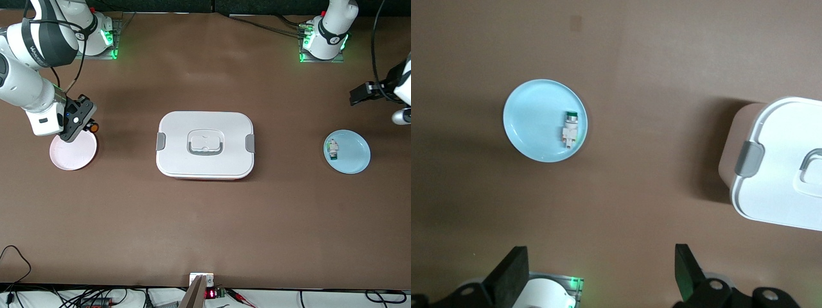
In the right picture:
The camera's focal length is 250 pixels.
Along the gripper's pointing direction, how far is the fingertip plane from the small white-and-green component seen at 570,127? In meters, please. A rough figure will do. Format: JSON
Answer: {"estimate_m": 0.38}
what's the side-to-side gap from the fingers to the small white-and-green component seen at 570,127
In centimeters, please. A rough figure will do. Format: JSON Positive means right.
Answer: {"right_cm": -9}
